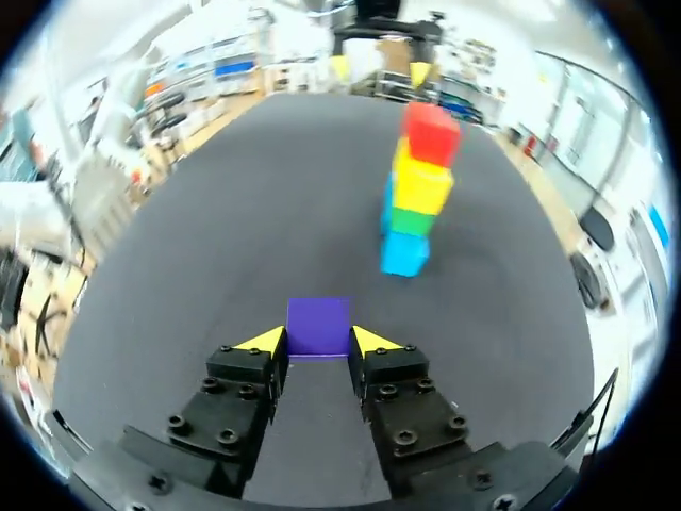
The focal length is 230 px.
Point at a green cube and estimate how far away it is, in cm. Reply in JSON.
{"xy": [408, 223], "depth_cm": 16.1}
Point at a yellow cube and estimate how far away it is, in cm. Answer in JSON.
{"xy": [424, 183], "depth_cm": 13.1}
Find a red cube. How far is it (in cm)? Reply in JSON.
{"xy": [431, 130], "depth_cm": 11.8}
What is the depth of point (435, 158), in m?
0.130
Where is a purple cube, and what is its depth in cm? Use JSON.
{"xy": [317, 322], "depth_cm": 10.2}
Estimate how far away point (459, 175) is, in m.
0.299
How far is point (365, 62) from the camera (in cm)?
272.6
